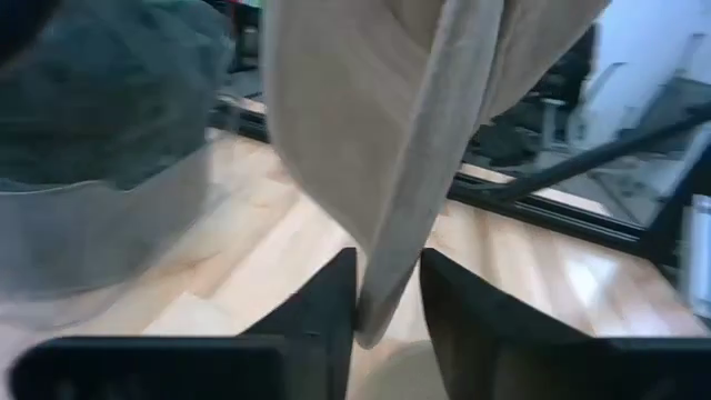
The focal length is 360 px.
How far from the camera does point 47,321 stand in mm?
235

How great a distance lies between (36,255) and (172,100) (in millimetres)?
134

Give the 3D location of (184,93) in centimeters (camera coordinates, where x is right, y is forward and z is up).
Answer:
(-13.5, 27.9, 8.6)

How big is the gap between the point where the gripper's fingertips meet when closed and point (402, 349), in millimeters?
184

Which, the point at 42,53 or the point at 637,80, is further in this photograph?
the point at 637,80

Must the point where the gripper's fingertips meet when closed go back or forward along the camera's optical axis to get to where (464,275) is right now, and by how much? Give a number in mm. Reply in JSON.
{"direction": "back", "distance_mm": 23}

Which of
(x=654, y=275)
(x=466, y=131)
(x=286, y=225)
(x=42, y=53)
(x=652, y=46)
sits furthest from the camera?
(x=652, y=46)

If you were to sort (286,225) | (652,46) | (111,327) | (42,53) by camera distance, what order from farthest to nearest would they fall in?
(652,46)
(286,225)
(111,327)
(42,53)

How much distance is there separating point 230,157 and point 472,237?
1.137 ft

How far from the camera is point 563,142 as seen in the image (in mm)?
2648

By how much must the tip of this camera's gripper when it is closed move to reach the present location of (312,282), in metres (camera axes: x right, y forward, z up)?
(-0.020, -0.029, 0.001)

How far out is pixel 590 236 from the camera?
1.694 ft

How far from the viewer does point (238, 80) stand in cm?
384.1

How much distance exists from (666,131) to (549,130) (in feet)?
8.22

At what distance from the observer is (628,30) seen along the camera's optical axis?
2904 millimetres

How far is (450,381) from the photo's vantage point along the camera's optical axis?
0.267 ft

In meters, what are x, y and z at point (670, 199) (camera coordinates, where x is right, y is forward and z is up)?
(0.414, 0.471, 0.005)

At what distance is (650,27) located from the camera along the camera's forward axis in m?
2.86

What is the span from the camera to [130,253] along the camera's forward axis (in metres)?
0.28

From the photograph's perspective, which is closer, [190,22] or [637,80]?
[190,22]

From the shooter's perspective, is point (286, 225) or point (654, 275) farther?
point (654, 275)

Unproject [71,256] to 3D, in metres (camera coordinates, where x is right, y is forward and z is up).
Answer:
(-0.192, 0.239, -0.035)

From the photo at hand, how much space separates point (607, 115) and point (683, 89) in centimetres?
56.0

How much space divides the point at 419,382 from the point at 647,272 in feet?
1.40

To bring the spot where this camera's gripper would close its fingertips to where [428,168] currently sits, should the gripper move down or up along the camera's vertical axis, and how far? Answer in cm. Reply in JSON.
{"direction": "up", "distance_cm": 2.7}

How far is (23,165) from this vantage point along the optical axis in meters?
0.22

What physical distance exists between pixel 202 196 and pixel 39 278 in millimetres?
149
